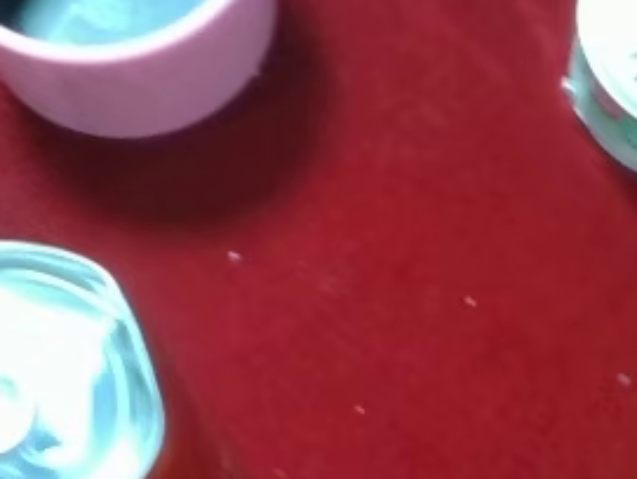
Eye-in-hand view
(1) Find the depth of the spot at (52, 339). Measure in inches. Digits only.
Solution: 8.7
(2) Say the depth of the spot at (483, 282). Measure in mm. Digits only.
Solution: 373
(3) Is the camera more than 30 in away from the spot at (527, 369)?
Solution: no
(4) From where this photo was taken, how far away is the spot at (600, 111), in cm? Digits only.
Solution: 36.9
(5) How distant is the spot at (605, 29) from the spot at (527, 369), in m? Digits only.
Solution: 0.088
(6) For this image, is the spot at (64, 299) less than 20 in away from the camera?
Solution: yes
